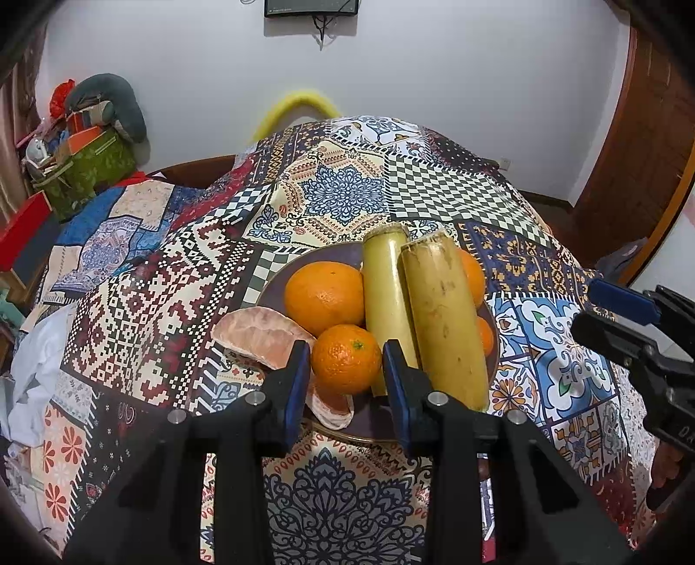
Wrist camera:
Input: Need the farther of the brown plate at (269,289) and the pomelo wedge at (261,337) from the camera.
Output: the brown plate
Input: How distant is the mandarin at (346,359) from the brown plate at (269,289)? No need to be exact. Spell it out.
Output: twelve centimetres
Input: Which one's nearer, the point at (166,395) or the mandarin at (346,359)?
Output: the mandarin at (346,359)
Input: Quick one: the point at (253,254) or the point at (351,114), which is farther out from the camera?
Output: the point at (351,114)
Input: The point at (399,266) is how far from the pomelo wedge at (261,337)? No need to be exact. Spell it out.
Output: ten centimetres
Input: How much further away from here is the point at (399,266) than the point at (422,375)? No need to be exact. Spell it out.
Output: seven centimetres
